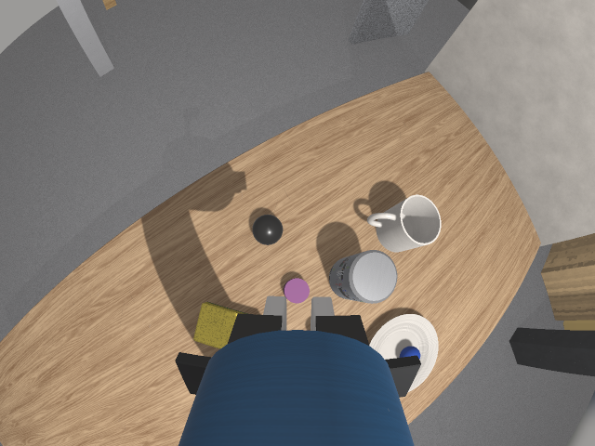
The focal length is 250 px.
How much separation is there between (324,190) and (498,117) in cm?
55.3

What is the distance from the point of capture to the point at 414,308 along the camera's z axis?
43.3 centimetres

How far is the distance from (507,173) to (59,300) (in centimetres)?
117.4

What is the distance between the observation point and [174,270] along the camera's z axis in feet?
1.281

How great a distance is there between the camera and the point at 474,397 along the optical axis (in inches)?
40.32

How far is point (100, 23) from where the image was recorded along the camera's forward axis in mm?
1286

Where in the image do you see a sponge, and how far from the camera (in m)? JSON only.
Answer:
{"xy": [215, 324], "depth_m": 0.352}

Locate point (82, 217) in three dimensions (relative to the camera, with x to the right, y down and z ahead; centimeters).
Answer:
(-110.1, -2.6, 96.5)

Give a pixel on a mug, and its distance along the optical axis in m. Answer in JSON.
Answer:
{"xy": [415, 222], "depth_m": 0.454}

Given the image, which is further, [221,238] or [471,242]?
[471,242]

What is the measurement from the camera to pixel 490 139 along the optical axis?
561 mm

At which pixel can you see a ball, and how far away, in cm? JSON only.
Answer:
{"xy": [267, 229], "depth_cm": 38.0}

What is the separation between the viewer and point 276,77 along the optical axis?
1298mm

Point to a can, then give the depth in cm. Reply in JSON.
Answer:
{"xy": [363, 277], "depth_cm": 32.2}

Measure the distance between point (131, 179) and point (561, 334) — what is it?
2519 millimetres

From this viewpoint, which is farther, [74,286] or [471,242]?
[471,242]

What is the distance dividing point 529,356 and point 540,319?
0.472 m

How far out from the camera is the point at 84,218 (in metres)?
0.966

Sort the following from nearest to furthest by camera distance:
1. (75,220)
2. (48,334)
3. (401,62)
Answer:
(48,334), (75,220), (401,62)

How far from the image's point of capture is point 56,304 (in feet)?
1.082

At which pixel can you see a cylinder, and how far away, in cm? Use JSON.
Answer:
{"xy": [296, 290], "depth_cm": 39.2}

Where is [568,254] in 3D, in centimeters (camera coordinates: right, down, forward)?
(208.5, 24.0, 112.6)

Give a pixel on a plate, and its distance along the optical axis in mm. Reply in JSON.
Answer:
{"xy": [406, 336], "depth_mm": 415}
